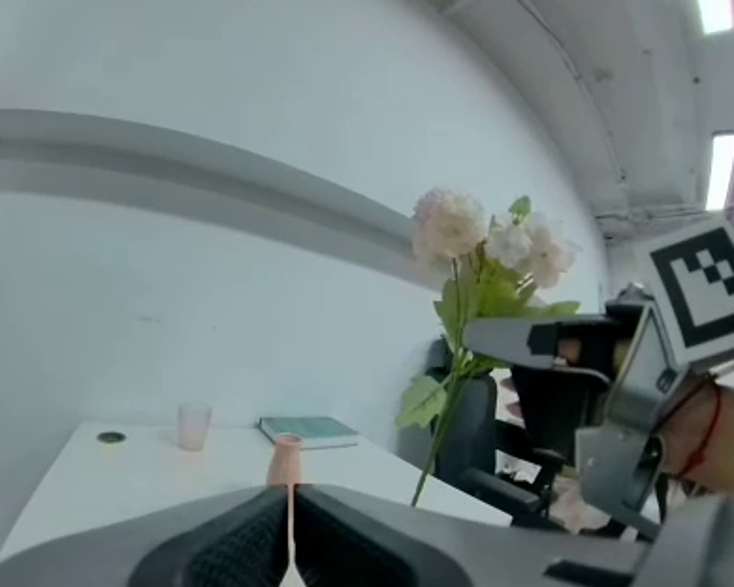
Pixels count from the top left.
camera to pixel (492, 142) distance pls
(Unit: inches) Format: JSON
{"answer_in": 61.6}
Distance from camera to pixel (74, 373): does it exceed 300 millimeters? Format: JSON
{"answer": true}
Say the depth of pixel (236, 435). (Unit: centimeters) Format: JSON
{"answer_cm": 63.2}
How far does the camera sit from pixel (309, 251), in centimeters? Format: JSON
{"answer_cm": 91.0}
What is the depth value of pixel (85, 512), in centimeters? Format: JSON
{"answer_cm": 18.9}
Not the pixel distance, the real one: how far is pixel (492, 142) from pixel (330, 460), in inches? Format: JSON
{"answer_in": 69.4}
